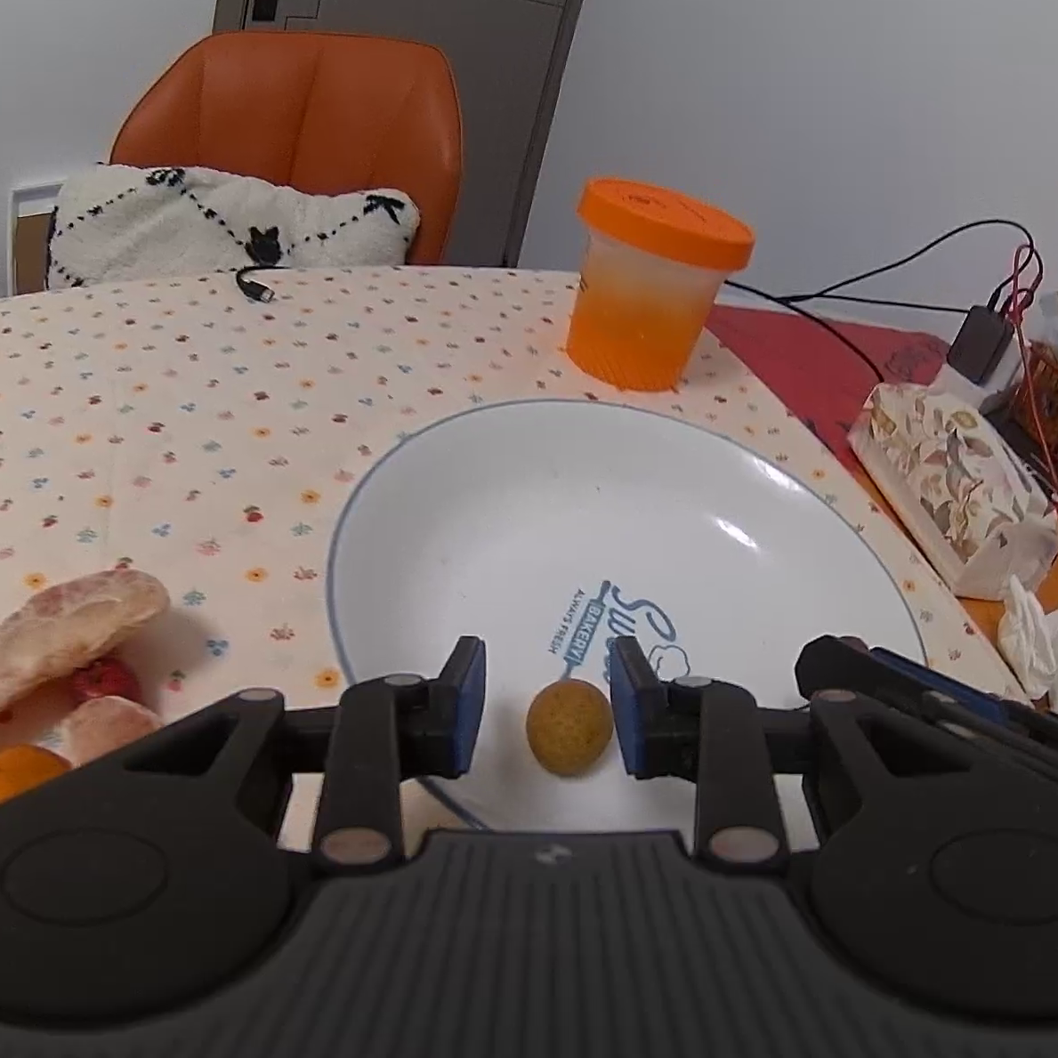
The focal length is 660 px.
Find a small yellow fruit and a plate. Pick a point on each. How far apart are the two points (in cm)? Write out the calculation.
Small yellow fruit: at (569, 725), depth ≈ 17.1 cm
Plate: at (522, 472), depth ≈ 25.9 cm
Offset across the image ≈ 7.3 cm
Depth offset = 25.9 − 17.1 = 8.8 cm
Distance = √(offset across the image² + depth offset²) = √(7.3² + 8.8²) = 11.4 cm
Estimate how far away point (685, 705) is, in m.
0.11
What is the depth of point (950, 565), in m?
0.30
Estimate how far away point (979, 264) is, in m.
0.68
